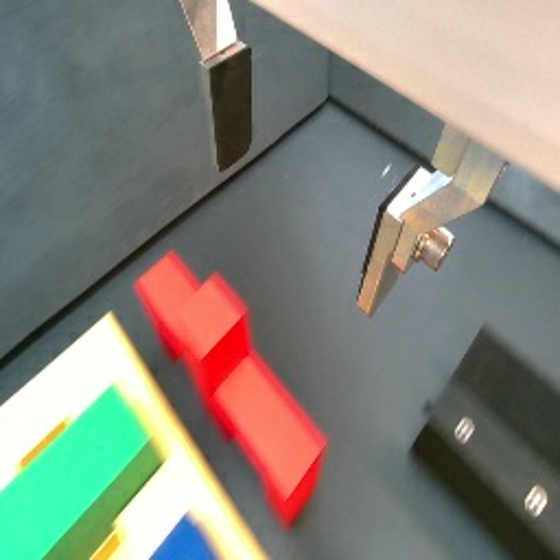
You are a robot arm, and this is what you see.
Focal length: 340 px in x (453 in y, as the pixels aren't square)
The actual distance between the spot at [289, 499] and the spot at [412, 388] is close to five inches.
The camera is separated from the spot at [230, 475] by ten inches.
The camera is separated from the spot at [64, 327] by twelve inches.
Between the spot at [230, 475] and the spot at [272, 211], the distance is eight inches.
Measured from the camera, the spot at [272, 211] is fifteen inches away.
The Euclidean distance from the spot at [64, 327] to the spot at [246, 335] measures eight inches.
